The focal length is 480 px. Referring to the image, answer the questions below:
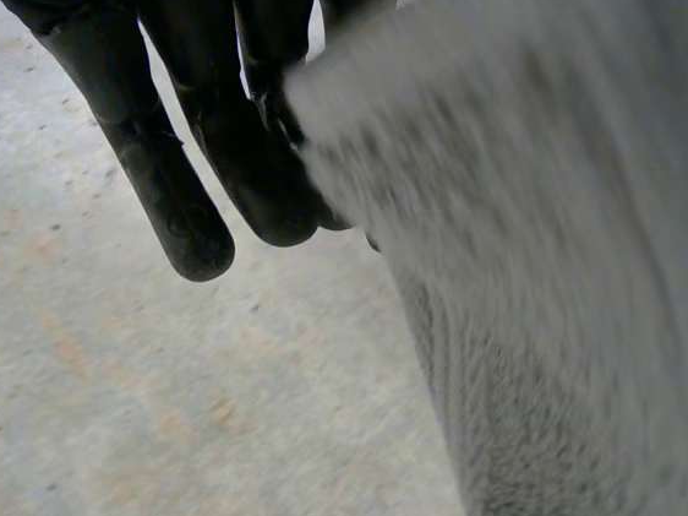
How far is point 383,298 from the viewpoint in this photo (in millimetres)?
680

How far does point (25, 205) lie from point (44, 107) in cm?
15.8

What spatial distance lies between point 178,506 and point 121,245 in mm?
339

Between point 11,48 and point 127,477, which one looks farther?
point 11,48

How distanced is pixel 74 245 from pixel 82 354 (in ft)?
0.487

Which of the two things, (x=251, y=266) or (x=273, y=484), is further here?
(x=251, y=266)

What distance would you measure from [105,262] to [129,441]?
232mm

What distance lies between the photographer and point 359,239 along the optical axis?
0.706 m

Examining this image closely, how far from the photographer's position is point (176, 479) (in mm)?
555

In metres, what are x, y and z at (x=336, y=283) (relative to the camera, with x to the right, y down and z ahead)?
(-0.012, 0.036, 0.676)

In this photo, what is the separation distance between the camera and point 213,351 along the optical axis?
24.20 inches

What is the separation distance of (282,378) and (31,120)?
0.515 m

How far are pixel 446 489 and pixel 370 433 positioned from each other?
120mm

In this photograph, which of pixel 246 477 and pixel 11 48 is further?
pixel 11 48

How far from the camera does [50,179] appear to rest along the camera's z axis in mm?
659

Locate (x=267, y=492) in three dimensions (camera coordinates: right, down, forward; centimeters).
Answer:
(-9.2, 28.2, 56.7)

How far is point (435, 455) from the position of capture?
0.616m

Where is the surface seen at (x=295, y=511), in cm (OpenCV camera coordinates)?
(-5.8, 30.5, 56.5)

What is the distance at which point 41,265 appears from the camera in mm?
616

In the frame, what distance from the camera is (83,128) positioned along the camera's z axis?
0.694 metres

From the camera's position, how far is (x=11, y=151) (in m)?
0.664
